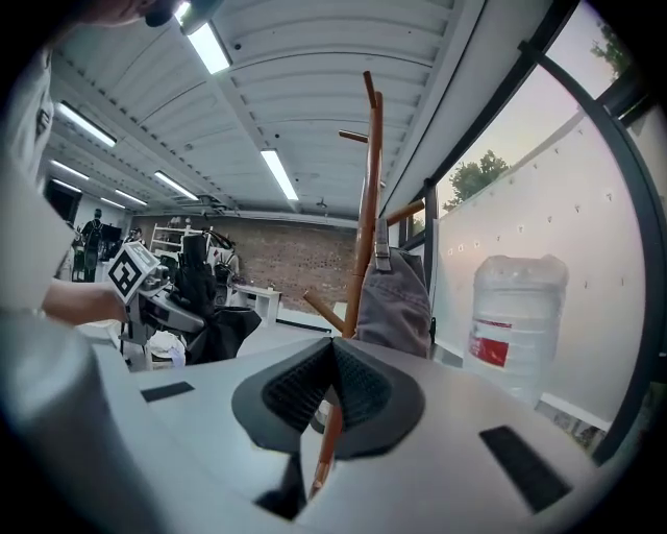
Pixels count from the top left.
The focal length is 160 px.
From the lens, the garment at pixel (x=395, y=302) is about 0.18 m away.
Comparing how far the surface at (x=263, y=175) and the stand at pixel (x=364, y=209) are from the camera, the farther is the surface at (x=263, y=175).
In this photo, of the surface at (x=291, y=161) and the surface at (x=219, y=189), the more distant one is the surface at (x=219, y=189).
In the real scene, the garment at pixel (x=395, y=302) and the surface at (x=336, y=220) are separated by 3.53 m, point to point.
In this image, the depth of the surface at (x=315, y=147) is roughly 1.86 m.
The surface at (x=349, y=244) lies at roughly 3.62 m from the camera.
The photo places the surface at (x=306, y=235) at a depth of 3.67 m.
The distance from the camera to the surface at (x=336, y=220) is 3.56 m.
